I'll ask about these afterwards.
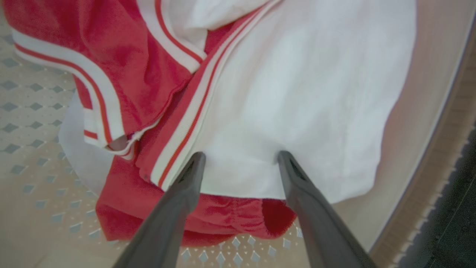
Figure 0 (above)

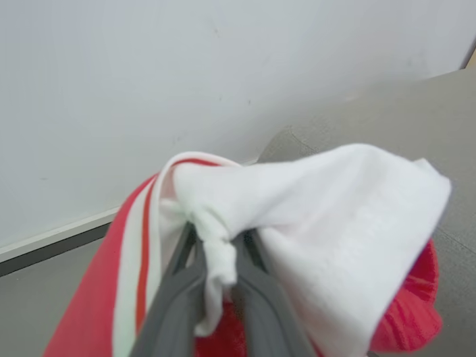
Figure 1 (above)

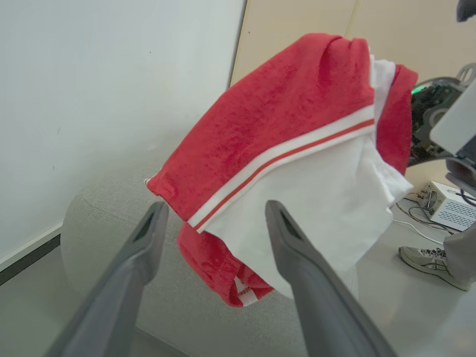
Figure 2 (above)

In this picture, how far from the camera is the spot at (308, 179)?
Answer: 6.2 in
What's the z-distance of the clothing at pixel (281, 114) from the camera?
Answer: 6.5 in
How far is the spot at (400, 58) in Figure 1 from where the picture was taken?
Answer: 46.6 in
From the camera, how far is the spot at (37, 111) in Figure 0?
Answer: 4.6 in
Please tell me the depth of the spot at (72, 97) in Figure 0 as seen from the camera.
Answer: 5.5 in
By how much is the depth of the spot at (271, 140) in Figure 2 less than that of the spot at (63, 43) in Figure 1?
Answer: 12.9 in
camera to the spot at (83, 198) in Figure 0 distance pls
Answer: 5.4 in
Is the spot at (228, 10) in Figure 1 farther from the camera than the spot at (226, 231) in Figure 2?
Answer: yep
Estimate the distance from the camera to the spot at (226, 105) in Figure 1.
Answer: 30.7 in
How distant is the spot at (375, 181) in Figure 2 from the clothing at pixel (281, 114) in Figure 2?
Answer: 2.7 in
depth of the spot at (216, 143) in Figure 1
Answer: 32.5 in
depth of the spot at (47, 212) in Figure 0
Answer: 4.5 in
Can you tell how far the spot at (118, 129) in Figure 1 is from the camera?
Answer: 24.7 in
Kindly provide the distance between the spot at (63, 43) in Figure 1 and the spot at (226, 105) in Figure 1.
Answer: 14.9 in
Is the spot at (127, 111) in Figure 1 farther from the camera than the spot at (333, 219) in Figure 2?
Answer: yep
